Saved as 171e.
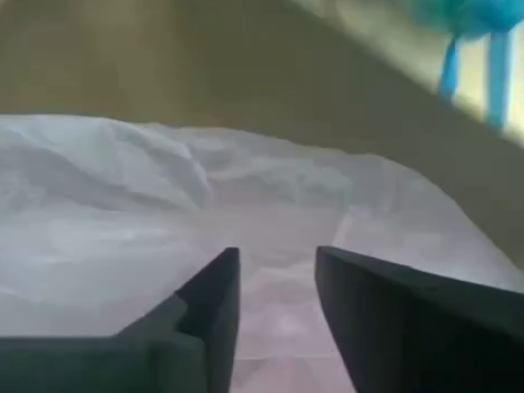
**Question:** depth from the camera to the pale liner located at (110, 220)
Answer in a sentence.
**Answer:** The z-distance from the camera to the pale liner located at (110, 220) is 29.4 cm.

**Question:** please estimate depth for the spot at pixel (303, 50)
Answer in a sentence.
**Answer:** The z-distance from the camera to the spot at pixel (303, 50) is 33.5 cm.

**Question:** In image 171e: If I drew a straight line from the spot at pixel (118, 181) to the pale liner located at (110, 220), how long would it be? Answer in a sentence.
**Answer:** Between the spot at pixel (118, 181) and the pale liner located at (110, 220), the distance is 3.4 cm.

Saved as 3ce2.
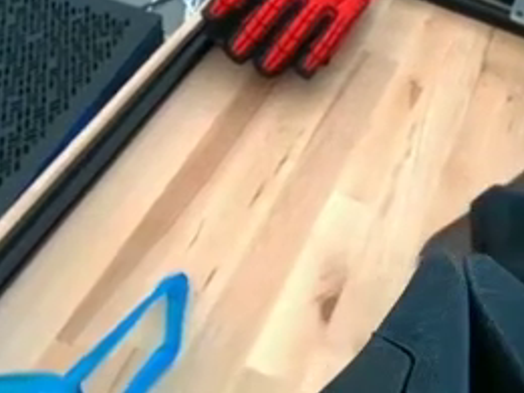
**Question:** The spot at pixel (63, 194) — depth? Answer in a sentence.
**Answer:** In this image, the depth of the spot at pixel (63, 194) is roughly 57.9 cm.

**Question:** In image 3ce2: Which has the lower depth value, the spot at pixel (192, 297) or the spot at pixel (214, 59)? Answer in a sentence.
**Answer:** Looking at the spot at pixel (192, 297) and the spot at pixel (214, 59), what sits nearer the lens is the spot at pixel (192, 297).

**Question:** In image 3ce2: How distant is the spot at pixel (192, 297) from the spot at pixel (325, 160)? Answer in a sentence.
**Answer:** The spot at pixel (192, 297) lies at a distance from the spot at pixel (325, 160) of about 18.0 cm.

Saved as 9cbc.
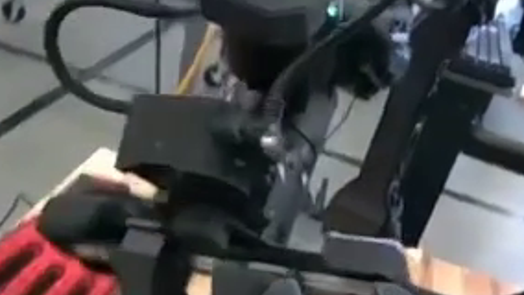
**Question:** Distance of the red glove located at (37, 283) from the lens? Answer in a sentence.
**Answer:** The z-distance from the camera to the red glove located at (37, 283) is 58.8 cm.

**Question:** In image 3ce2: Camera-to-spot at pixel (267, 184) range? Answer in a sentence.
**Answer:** From the look of it, the spot at pixel (267, 184) is 60.4 cm from the camera.

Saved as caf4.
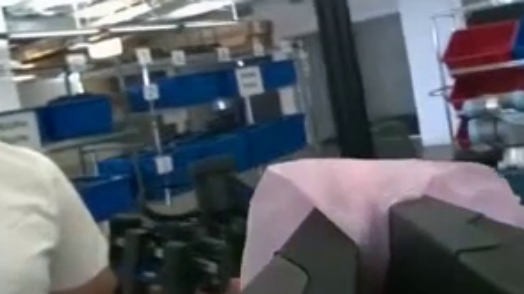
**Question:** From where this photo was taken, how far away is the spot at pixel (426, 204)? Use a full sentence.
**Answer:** The distance from the camera to the spot at pixel (426, 204) comes out to 8.8 cm.

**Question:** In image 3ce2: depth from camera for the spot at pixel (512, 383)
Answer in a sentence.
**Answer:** The camera is separated from the spot at pixel (512, 383) by 6.8 cm.

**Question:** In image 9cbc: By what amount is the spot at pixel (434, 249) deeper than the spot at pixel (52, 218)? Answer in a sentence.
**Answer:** Taking the spot at pixel (52, 218) as the reference, the spot at pixel (434, 249) is farther away by 202.6 cm.

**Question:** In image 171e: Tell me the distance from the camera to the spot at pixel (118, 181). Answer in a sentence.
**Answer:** Looking through the camera, the spot at pixel (118, 181) is about 30.0 cm away.

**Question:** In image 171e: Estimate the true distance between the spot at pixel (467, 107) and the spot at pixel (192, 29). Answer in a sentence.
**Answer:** The distance from the spot at pixel (467, 107) to the spot at pixel (192, 29) is 26.3 cm.

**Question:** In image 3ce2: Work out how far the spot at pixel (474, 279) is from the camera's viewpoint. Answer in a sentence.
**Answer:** Looking through the camera, the spot at pixel (474, 279) is about 8.8 cm away.

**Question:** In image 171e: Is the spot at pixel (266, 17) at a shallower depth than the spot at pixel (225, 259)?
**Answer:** No

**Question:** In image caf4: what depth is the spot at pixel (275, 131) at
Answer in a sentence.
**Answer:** The spot at pixel (275, 131) is at a depth of 443.4 cm.

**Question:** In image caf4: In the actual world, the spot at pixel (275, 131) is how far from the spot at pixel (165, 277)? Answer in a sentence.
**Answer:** The distance of the spot at pixel (275, 131) from the spot at pixel (165, 277) is about 383.4 cm.

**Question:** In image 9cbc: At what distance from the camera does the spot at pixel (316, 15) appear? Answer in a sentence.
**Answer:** The distance between the lens and the spot at pixel (316, 15) is 25.0 cm.

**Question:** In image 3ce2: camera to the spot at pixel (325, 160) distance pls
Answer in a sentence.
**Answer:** Looking through the camera, the spot at pixel (325, 160) is about 62.2 cm away.

